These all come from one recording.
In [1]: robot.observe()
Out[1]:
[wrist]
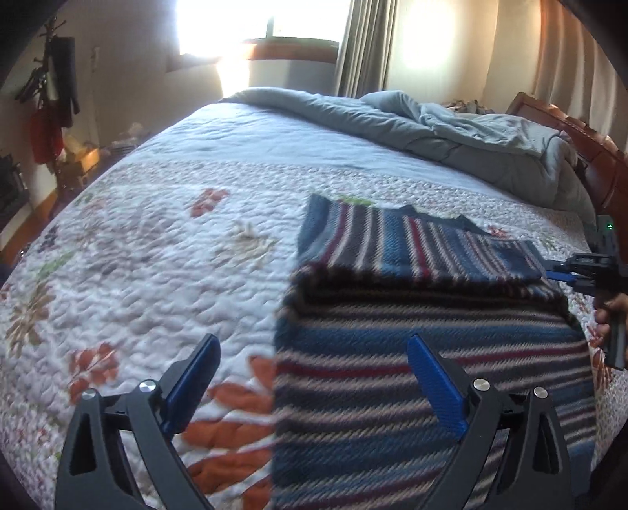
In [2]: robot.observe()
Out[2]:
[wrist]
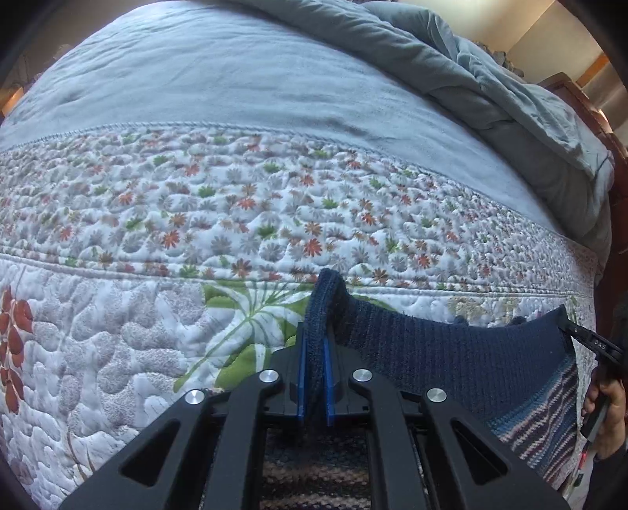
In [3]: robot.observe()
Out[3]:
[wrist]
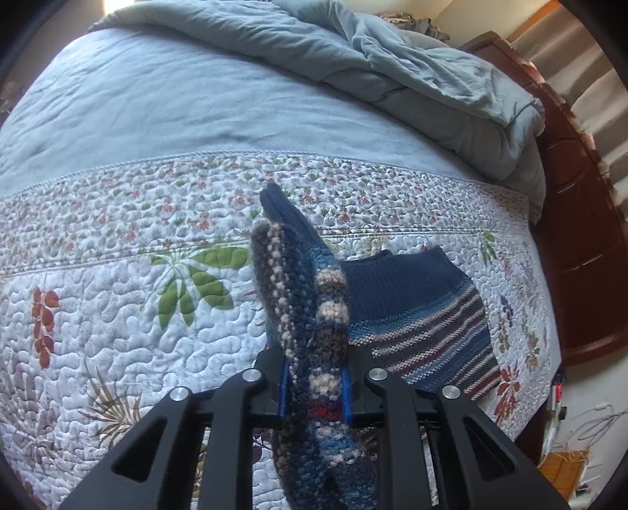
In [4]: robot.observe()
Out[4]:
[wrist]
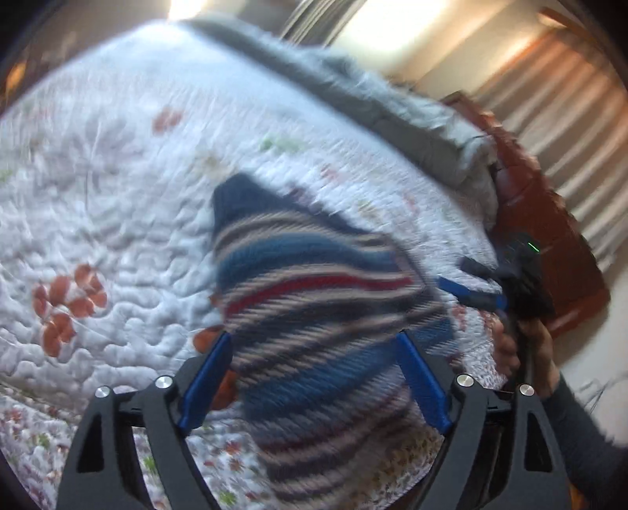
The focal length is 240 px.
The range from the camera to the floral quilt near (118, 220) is 0.165 meters.
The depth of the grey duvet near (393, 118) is 0.773 meters.
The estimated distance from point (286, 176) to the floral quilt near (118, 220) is 0.260 meters.
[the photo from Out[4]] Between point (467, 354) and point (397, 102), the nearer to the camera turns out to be point (467, 354).
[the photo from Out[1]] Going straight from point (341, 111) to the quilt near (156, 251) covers 0.899 meters.
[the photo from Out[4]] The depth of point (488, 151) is 0.898 meters.
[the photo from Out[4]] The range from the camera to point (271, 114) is 0.496 meters.
